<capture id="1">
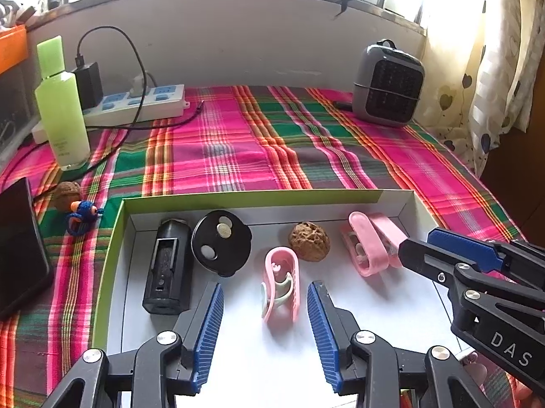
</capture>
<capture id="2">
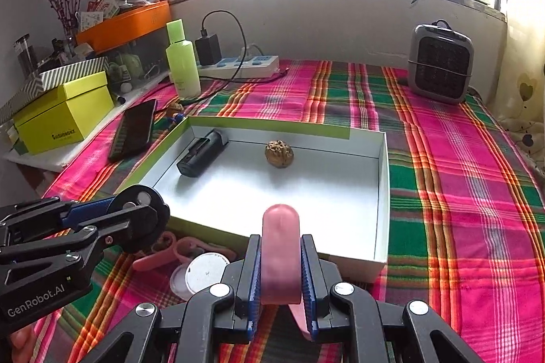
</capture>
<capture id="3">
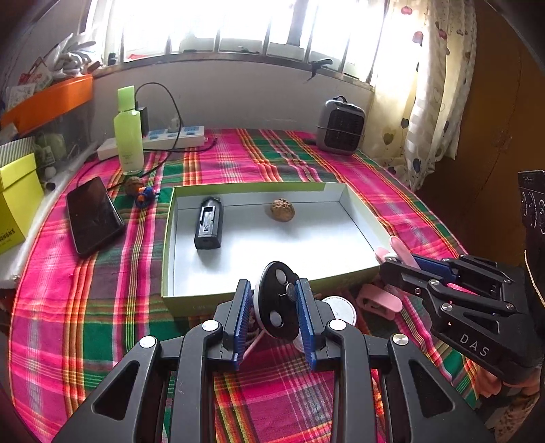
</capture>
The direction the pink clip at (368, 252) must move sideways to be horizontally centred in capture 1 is left.
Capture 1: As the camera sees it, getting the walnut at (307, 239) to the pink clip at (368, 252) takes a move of 4.3 centimeters to the right, 1.0 centimeters down and 0.1 centimeters back.
